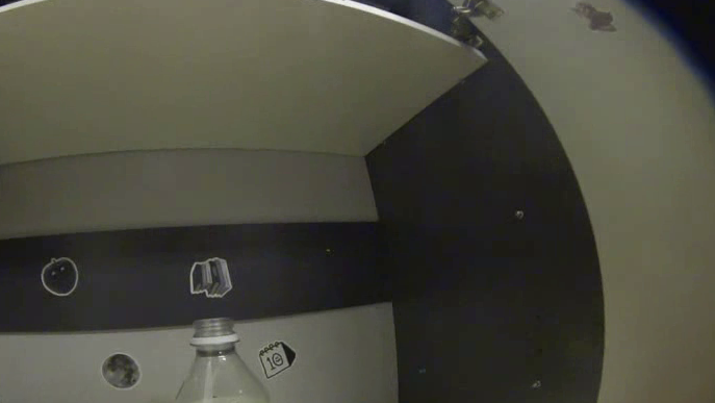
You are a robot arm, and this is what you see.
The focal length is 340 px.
checking depth order, the surface at (116, 338) or the surface at (197, 228) nearer the camera? Answer: surface at (116, 338)
Can you see whether the surface at (536, 354) or the surface at (334, 262) is farther from the camera? Answer: surface at (334, 262)
does the surface at (428, 66) sit further than 20 cm away from the lens
Write 1 for yes and 0 for no. Answer: 1
depth of the surface at (298, 147)
Report lengths in cm. Digits only. Answer: 42.1
I want to know how far the surface at (110, 325) is from the camera. Report lengths in cm. Digits only. Answer: 23.4
Estimate how far the surface at (110, 325) lies from the surface at (536, 354) in the physical scene. Report lengths in cm. Digits only. Answer: 39.7
What's the as-the-crow-flies distance from the surface at (298, 147) to the surface at (334, 262) (cm)? Digits only. Answer: 17.2
What is the Euclidean distance between the surface at (428, 66) and the surface at (116, 338) (cm)? Digits only. Answer: 43.5
